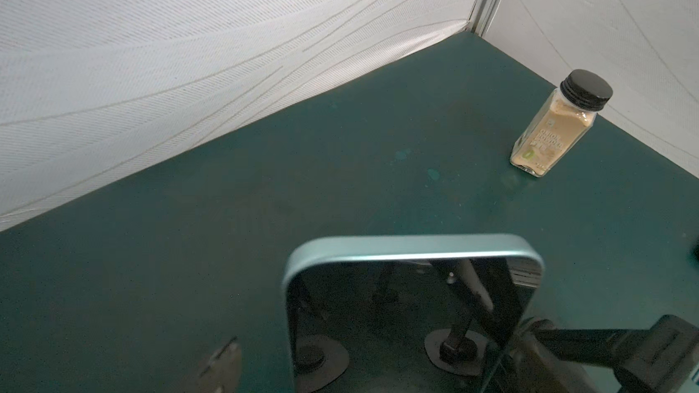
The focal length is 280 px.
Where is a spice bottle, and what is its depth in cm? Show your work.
Pixel: (555, 128)
Edge pixels: (540, 109), (580, 138)
Span in the image = √((580 − 540)² + (138 − 109)²) = 49 px
Actual span ≈ 4.8 cm
Distance = focal length × actual span / span in the image = 280 × 4.8 / 49 = 27.4 cm
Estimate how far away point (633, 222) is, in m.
0.320
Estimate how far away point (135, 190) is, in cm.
26.5
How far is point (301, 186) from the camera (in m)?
0.290
